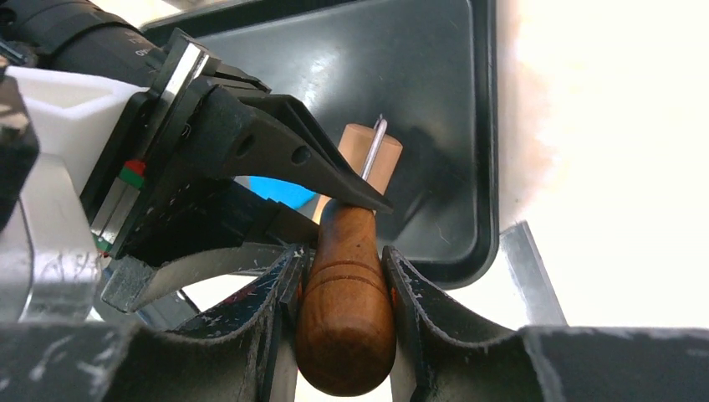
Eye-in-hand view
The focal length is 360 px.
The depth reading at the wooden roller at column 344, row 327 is 95 mm.
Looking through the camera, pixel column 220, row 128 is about 98 mm away.
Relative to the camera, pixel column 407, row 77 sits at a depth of 285 mm.
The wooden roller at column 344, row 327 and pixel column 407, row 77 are 235 mm apart.
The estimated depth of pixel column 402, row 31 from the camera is 283 mm.
